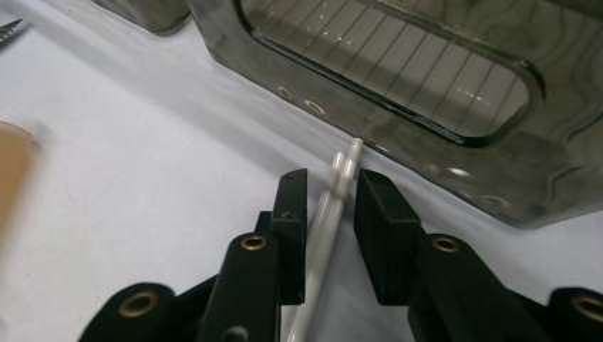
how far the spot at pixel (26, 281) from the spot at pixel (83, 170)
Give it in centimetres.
Between the spot at pixel (26, 281) and the spot at pixel (83, 170), the distance is 4.4 centimetres.
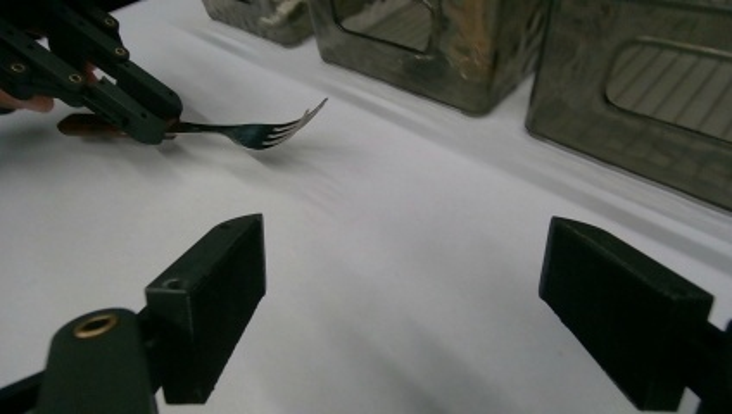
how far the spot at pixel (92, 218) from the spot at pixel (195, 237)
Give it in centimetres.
Between the spot at pixel (92, 218) and the spot at pixel (195, 237), the distance is 7.6 centimetres.
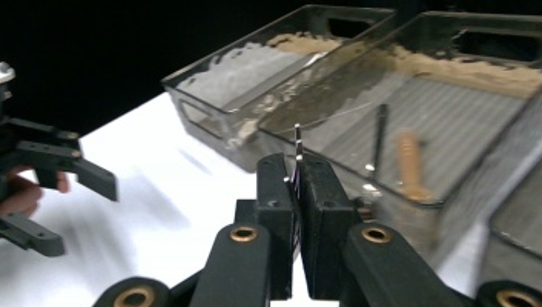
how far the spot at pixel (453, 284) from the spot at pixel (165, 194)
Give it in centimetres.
Between the spot at pixel (453, 284) and the spot at pixel (165, 194), the distance is 27.3 centimetres.
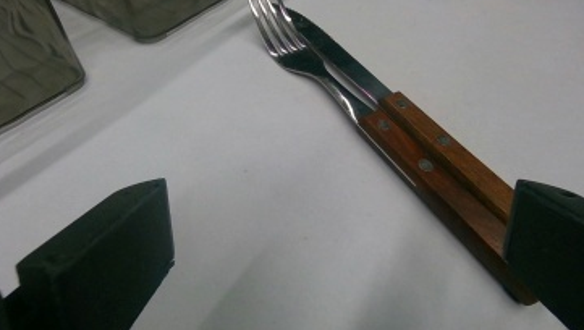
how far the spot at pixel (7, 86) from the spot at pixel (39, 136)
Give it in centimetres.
Between the spot at pixel (7, 86) and the spot at pixel (39, 136), the distance is 2.3 centimetres.
